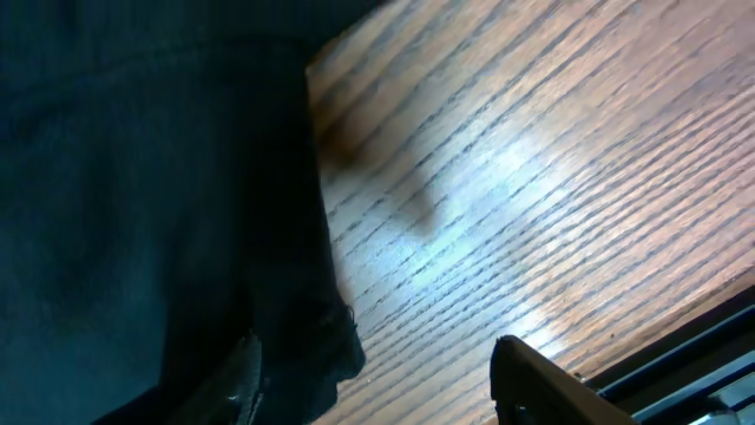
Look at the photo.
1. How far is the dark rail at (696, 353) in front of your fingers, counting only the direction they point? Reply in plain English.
Depth-wise, along the approach, the dark rail at (696, 353) lies in front of the fingers by 4.1 cm.
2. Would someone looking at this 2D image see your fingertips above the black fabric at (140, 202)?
No.
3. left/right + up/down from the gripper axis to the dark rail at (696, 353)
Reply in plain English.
The in-plane displacement from the gripper axis to the dark rail at (696, 353) amounts to 12.7 cm to the right and 4.4 cm down.
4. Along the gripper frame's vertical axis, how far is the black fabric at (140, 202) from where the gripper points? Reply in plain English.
The up/down move of the end effector in its own frame that lines it up with the black fabric at (140, 202) is 2.9 cm up.
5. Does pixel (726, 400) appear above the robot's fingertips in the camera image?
No.
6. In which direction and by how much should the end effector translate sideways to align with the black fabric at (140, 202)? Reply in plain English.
In the left-right direction, the black fabric at (140, 202) is displaced from the claw by 6.4 cm to the left.
